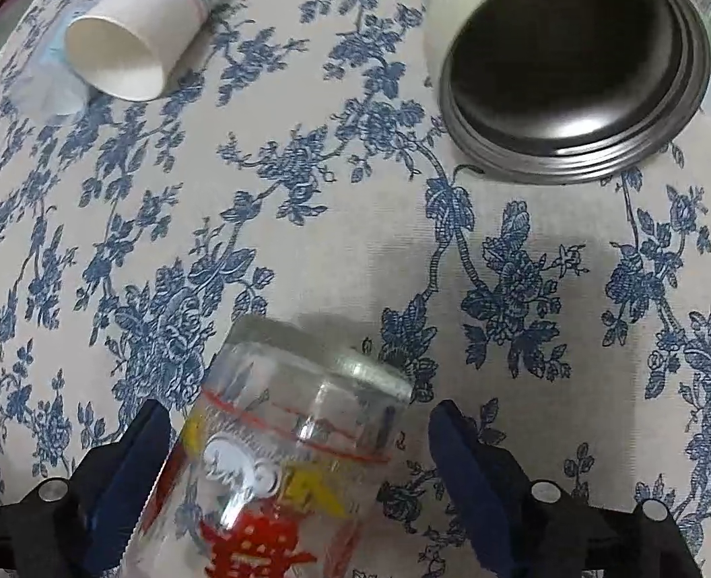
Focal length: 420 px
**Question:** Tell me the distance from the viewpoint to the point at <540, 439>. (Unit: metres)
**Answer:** I'd say 0.119 m.

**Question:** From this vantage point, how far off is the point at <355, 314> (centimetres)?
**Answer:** 14.3 cm, roughly.

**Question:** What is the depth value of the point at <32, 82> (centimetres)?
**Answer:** Roughly 18.3 cm from the viewpoint.

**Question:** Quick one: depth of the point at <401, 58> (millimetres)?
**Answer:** I'd say 167 mm.

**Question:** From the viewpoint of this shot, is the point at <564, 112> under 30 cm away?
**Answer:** Yes

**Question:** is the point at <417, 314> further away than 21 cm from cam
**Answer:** No

